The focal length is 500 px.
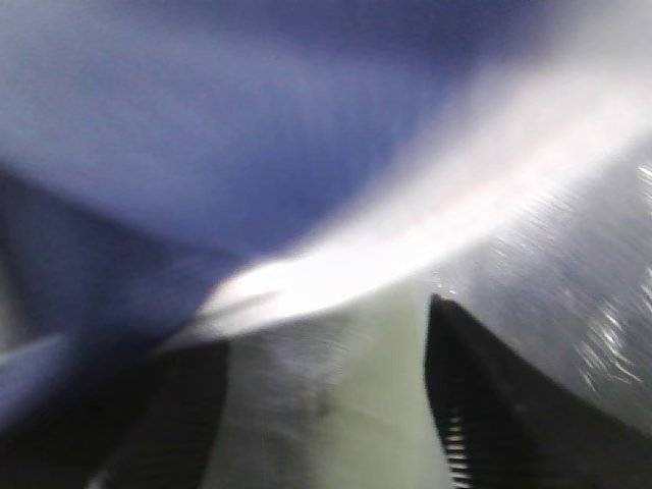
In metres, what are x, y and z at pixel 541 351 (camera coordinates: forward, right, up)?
(0.258, 0.109, -0.065)

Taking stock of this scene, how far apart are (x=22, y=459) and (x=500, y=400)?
0.215 ft

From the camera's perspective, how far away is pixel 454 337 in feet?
0.328

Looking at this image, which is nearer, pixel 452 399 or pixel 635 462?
pixel 635 462

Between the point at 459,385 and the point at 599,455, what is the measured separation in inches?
0.97

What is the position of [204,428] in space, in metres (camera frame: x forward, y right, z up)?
(0.092, -0.023, -0.037)

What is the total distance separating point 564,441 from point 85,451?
0.061m

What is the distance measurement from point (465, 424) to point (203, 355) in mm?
48

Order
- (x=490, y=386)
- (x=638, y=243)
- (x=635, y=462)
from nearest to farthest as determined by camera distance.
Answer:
(x=635, y=462) → (x=490, y=386) → (x=638, y=243)

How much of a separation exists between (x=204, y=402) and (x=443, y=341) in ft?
0.150

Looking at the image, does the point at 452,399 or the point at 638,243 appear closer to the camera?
the point at 452,399

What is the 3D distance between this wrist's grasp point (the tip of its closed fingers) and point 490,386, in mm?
48

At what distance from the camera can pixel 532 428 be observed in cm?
6.9

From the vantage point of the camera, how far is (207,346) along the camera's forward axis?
0.093 m

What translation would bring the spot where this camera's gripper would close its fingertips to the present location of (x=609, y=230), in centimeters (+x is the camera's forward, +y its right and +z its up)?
(13.2, 14.3, 2.3)

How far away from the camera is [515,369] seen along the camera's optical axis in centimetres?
8.7

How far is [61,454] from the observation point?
63mm

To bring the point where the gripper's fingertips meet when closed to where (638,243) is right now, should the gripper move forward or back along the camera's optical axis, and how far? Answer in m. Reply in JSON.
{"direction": "forward", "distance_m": 0.122}

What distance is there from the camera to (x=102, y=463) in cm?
6.1

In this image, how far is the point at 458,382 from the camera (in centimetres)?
8.4

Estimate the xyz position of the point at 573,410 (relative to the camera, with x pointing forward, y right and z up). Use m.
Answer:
(0.074, 0.036, -0.027)

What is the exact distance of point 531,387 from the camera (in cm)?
8.0

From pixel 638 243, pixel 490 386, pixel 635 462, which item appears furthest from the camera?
pixel 638 243

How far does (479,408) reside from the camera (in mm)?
75
